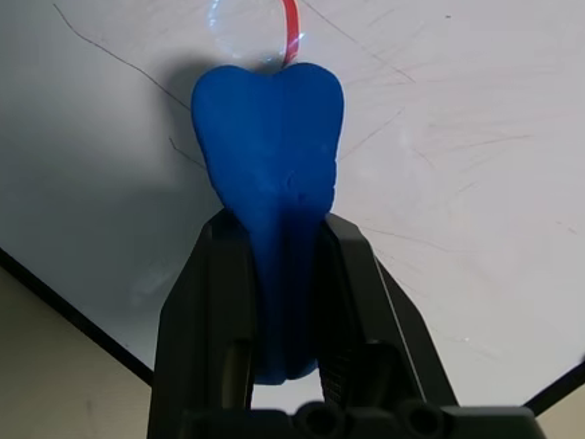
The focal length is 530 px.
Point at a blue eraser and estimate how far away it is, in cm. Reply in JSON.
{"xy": [269, 130], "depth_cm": 11.7}
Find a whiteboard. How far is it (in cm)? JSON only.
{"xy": [522, 184], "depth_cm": 14.4}
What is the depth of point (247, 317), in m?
0.086
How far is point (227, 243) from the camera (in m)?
0.106
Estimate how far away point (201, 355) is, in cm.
8.1
